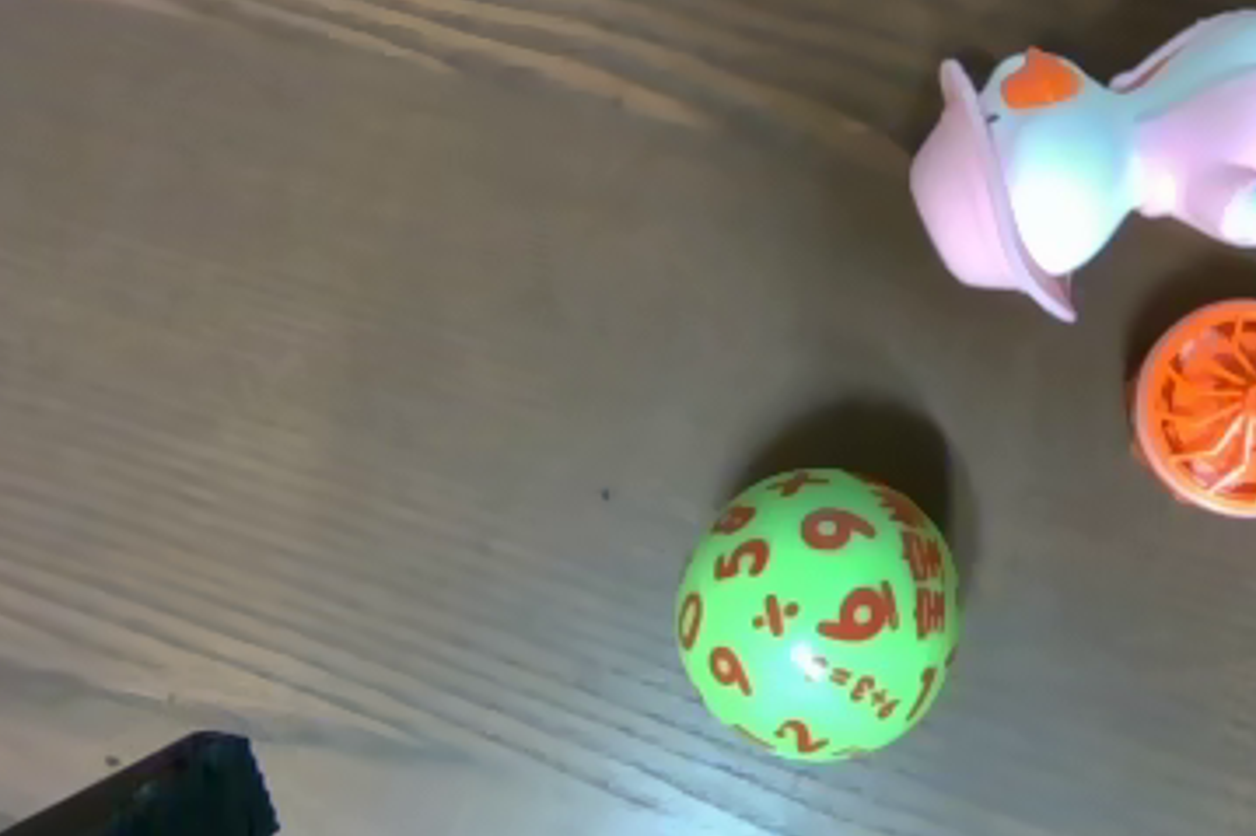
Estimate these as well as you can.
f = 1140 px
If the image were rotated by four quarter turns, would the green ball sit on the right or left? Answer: right
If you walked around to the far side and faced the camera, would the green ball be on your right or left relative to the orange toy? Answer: right
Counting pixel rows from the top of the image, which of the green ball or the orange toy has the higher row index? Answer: the green ball
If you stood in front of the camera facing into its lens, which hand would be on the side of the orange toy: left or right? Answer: left
